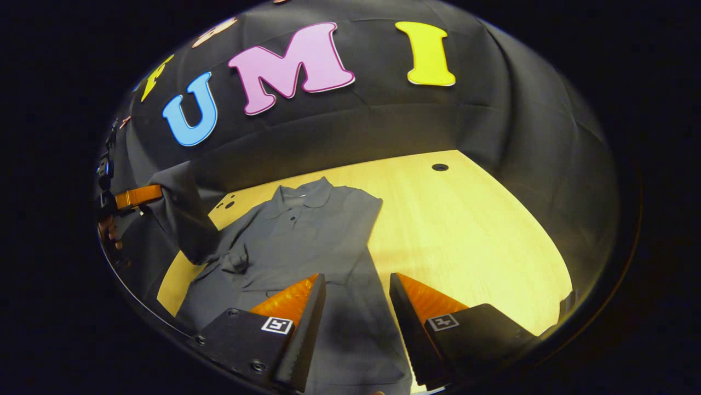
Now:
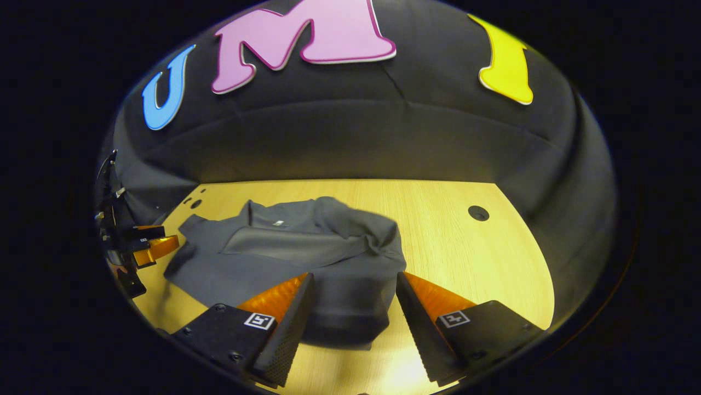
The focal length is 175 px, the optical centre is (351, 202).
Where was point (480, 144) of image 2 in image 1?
[428, 121]
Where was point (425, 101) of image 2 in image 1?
[380, 103]
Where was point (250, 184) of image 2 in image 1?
[274, 181]
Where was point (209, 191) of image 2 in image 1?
[238, 195]
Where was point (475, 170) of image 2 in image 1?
[434, 141]
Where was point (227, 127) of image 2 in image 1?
[257, 138]
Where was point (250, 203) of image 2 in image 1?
[280, 187]
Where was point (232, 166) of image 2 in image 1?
[260, 168]
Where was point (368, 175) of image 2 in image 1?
[359, 159]
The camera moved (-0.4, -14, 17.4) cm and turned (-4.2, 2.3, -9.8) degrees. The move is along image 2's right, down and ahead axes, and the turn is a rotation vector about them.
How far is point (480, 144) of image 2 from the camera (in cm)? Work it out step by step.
Same point in image 1: (428, 121)
Lens distortion: too large to triangulate
Estimated depth ≈ 29.4 cm
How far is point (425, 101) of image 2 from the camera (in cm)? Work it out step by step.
Same point in image 1: (380, 103)
Lens distortion: too large to triangulate
Estimated depth ≈ 24.0 cm
